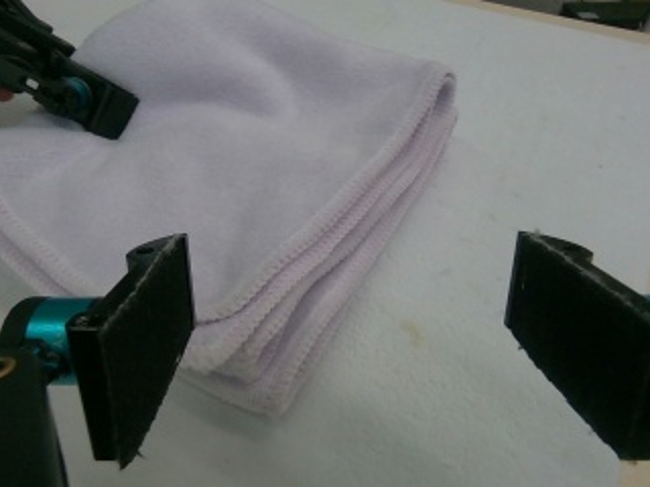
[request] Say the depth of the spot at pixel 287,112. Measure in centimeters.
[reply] ~21.6cm.
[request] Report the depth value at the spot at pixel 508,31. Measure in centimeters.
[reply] ~33.6cm.
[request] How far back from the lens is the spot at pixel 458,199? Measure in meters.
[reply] ~0.212m.
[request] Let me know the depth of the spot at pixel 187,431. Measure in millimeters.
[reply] ~137mm.
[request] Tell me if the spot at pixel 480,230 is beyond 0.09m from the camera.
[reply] Yes.
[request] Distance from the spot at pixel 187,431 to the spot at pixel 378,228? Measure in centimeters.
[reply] ~10.7cm.
